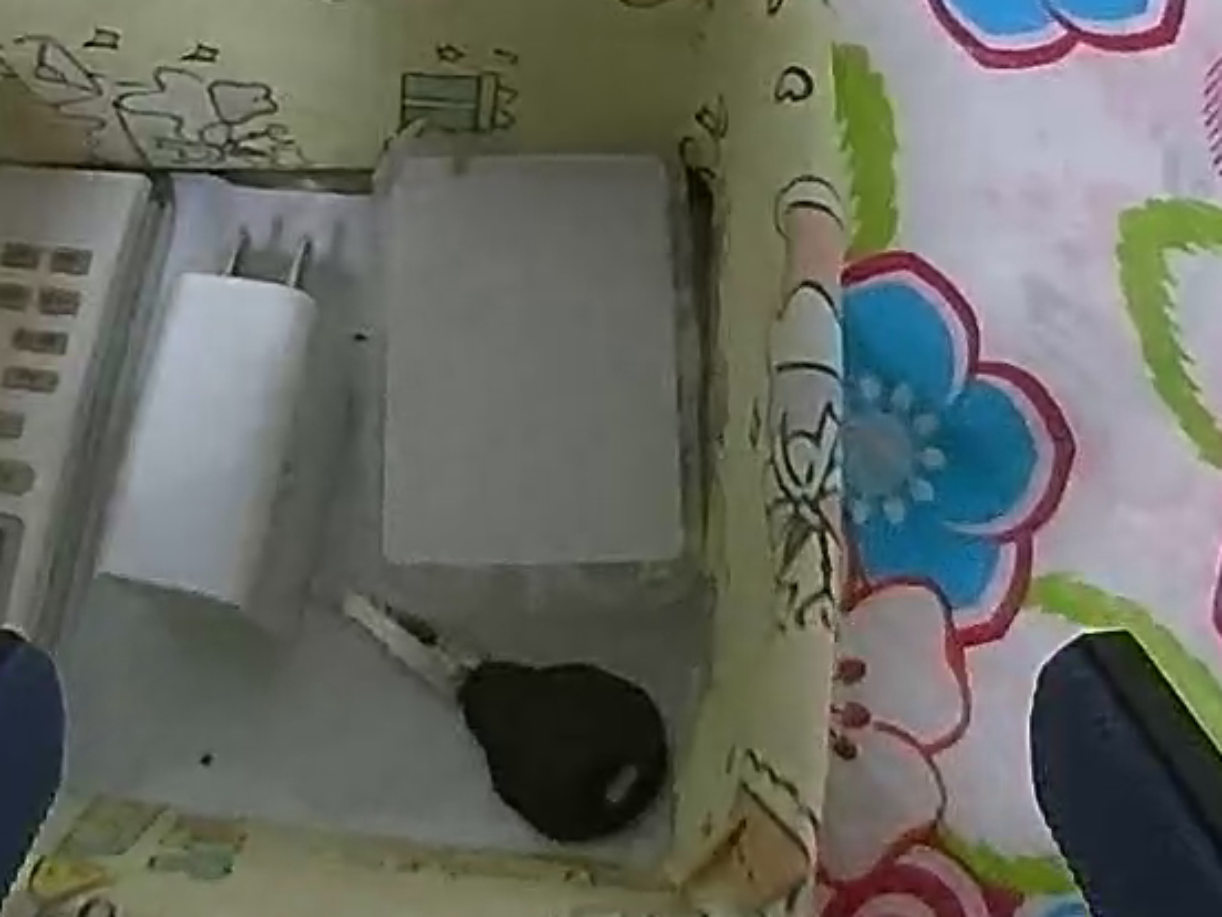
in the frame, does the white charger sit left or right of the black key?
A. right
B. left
B.
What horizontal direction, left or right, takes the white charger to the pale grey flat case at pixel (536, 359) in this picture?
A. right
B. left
A.
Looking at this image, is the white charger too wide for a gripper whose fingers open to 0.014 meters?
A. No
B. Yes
B.
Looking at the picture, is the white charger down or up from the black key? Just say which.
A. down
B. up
B.
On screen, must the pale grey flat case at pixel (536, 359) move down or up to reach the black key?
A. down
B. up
A.
